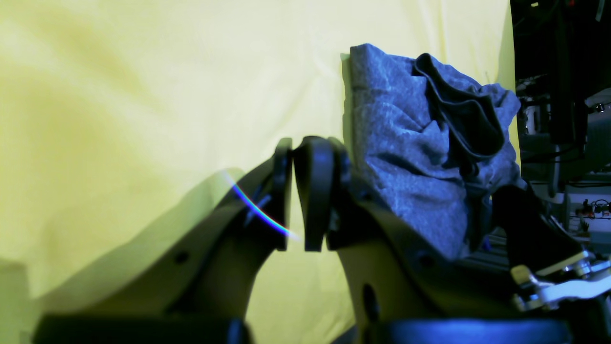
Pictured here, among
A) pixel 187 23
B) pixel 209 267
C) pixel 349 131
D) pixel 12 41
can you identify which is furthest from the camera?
pixel 349 131

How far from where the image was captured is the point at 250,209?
0.082 metres

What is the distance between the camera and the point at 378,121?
202mm

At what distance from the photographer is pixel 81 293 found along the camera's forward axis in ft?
0.368

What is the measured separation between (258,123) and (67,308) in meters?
0.127

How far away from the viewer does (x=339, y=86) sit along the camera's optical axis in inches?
8.07

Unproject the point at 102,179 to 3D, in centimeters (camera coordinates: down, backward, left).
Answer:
(0.2, -11.6, 9.4)

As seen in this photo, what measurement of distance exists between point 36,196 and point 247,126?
99mm

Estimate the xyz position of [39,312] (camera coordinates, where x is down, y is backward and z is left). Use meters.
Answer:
(0.056, -0.104, 0.111)

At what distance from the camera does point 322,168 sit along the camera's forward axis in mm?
90

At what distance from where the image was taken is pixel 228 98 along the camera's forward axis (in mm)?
151

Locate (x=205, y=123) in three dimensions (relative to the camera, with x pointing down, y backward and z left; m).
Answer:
(-0.028, -0.143, 0.058)

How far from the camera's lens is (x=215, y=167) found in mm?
146

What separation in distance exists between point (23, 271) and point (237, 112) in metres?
0.117

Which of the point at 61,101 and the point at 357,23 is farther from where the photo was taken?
the point at 357,23

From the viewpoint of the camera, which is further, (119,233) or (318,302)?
(318,302)

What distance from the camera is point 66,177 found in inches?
4.29

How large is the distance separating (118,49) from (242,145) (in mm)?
73

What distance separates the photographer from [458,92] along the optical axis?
275mm

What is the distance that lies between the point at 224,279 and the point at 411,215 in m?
0.196

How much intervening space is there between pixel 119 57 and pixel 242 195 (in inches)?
3.83

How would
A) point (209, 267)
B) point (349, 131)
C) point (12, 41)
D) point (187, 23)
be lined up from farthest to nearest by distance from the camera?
point (349, 131), point (187, 23), point (12, 41), point (209, 267)

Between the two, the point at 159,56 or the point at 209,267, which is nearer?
the point at 209,267
